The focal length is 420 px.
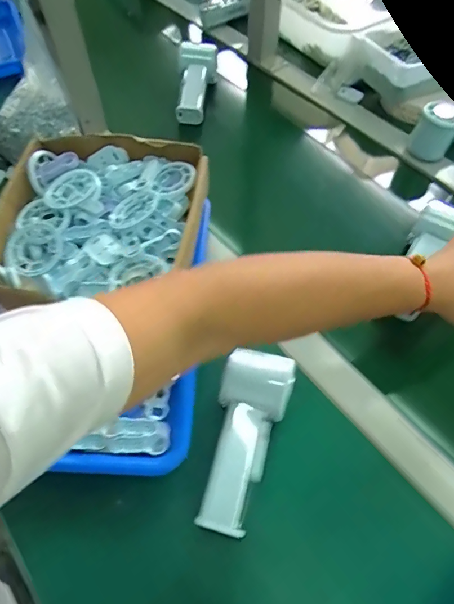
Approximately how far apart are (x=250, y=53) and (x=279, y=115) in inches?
6.67

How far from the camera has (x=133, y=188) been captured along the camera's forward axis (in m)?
0.46

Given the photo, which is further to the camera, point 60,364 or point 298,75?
point 298,75

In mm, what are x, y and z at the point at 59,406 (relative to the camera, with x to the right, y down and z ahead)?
(-77, 48, 190)

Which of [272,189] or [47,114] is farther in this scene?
[272,189]

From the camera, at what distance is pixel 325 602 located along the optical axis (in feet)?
1.09

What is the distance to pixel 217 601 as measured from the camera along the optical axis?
332 mm

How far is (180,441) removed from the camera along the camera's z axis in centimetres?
37.0

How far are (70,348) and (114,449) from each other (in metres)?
0.22

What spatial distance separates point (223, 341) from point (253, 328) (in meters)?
0.02

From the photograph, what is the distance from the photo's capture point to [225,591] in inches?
13.22

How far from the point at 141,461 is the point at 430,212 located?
1.341 ft

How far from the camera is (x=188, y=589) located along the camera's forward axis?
0.33m

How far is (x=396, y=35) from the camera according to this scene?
2.027 ft

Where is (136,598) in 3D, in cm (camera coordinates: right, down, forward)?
(-7.1, 23.3, 32.6)

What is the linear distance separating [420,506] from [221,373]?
0.662 ft

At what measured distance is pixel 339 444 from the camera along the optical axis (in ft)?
1.23

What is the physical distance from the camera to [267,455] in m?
0.37

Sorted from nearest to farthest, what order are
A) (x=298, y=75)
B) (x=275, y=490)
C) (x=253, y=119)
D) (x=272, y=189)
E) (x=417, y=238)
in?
(x=275, y=490), (x=417, y=238), (x=298, y=75), (x=253, y=119), (x=272, y=189)

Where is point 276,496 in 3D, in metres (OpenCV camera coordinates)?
(0.044, 0.170, 0.363)

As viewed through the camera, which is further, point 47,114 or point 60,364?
point 47,114

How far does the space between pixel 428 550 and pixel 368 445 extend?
0.09 meters

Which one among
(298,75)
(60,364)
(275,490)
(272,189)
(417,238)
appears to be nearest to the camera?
(60,364)
